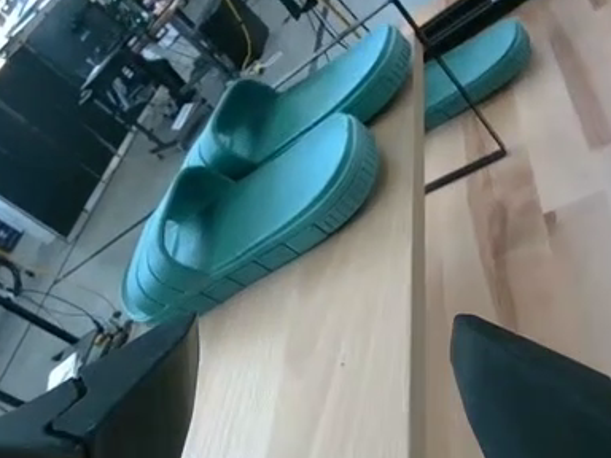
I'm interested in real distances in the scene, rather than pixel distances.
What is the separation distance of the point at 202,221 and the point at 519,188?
26.9 centimetres

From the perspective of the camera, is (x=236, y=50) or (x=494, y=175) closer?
(x=494, y=175)

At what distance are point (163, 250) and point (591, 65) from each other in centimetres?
41.1

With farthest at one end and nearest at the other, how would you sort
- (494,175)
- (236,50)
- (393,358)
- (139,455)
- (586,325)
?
(236,50)
(494,175)
(586,325)
(393,358)
(139,455)

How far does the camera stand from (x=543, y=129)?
1.545ft

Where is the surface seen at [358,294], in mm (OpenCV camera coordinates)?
(27, 34, 268)

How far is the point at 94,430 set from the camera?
5.9 centimetres

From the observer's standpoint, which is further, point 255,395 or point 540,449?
point 255,395

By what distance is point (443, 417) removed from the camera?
1.203 ft

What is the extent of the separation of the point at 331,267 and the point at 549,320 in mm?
166

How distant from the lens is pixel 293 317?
29.5cm

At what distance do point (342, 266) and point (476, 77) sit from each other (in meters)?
0.336

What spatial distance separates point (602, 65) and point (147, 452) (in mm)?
518

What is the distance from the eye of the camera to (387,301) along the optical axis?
0.252 metres

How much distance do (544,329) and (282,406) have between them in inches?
7.92

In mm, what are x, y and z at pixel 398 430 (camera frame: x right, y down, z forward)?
(37, 79, 202)

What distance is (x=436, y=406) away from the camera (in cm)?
37.6

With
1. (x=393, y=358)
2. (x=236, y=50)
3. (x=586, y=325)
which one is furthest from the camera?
(x=236, y=50)

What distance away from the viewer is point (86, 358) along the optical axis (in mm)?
3078

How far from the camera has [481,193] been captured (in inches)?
18.75

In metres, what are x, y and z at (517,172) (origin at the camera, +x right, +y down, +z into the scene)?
(0.185, -0.049, 0.461)

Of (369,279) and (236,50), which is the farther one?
(236,50)

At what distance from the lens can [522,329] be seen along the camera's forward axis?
1.201ft
